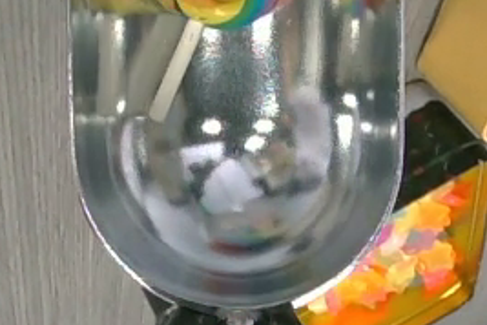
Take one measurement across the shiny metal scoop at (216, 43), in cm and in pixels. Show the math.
Actual span ≈ 5.5 cm
Edge pixels: (71, 47), (401, 40)
Span in the image = √((401 - 71)² + (47 - 40)²) = 330 px
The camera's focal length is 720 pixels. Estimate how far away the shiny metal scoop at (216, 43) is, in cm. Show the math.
Distance = focal length · actual span / span in the image = 720 · 5.5 / 330 = 12.0 cm
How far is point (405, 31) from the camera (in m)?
0.311
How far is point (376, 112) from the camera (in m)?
0.121
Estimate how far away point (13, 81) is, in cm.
23.5
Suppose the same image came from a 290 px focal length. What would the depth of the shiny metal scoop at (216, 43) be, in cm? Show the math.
Distance = focal length · actual span / span in the image = 290 · 5.5 / 330 = 4.8 cm
